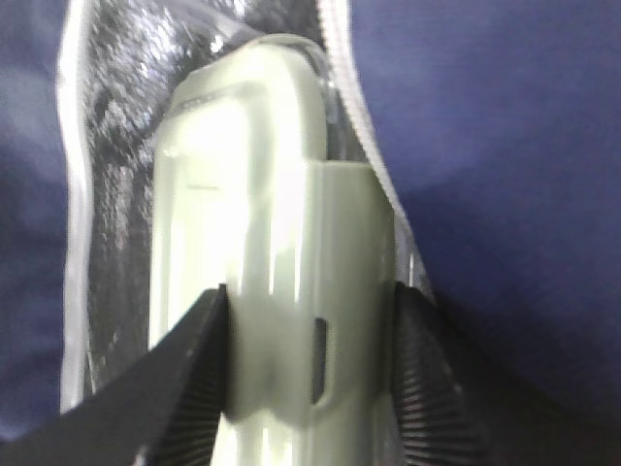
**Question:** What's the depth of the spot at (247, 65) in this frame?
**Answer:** 11.8 centimetres

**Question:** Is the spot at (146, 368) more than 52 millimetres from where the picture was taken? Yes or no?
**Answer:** yes

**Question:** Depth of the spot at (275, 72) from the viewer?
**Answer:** 10.9 centimetres

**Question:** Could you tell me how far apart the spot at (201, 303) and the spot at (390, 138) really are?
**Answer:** 5.3 centimetres

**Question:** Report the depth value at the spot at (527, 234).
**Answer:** 8.1 centimetres

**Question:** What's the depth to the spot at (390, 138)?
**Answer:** 9.1 centimetres

